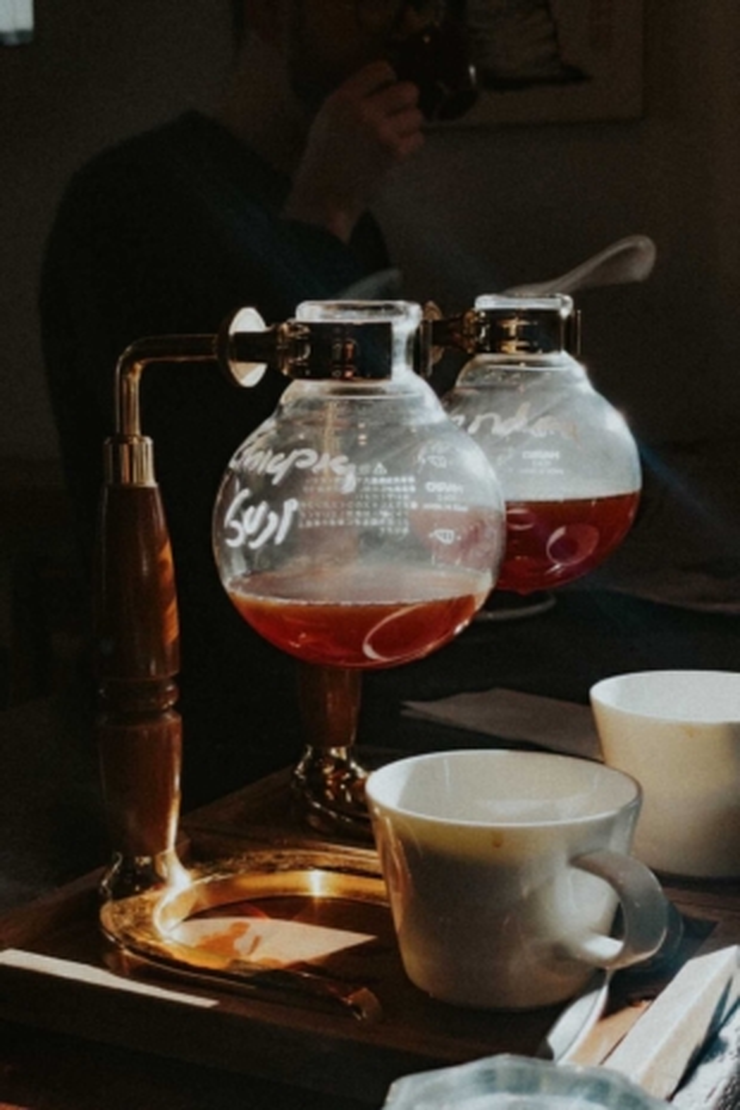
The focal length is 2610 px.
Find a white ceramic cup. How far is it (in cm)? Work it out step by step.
Location: (512, 874)
Endpoints: (368, 805), (660, 941)
Span in the image = √((660 - 368)² + (941 - 805)²) = 322 px
Physical span ≈ 9.9 cm
Distance from the camera = focal length × physical span / span in the image = 2610 × 9.9 / 322 = 80.2 cm
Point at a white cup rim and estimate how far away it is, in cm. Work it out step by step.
Location: (502, 819)
Endpoints: (366, 786), (640, 793)
Span in the image = √((640 - 366)² + (793 - 786)²) = 274 px
Physical span ≈ 8.8 cm
Distance from the camera = focal length × physical span / span in the image = 2610 × 8.8 / 274 = 83.8 cm
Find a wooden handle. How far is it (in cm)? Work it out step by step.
Location: (137, 686)
Endpoints: (132, 485), (142, 886)
Span in the image = √((142 - 132)² + (886 - 485)²) = 401 px
Physical span ≈ 13.7 cm
Distance from the camera = focal length × physical span / span in the image = 2610 × 13.7 / 401 = 89.2 cm
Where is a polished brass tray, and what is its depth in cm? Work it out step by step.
Location: (254, 927)
Endpoints: (103, 929), (385, 905)
Span in the image = √((385 - 103)² + (929 - 905)²) = 283 px
Physical span ≈ 9.5 cm
Distance from the camera = focal length × physical span / span in the image = 2610 × 9.5 / 283 = 87.6 cm
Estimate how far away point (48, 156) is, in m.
1.270
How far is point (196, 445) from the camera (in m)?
1.403
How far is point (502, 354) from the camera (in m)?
0.944
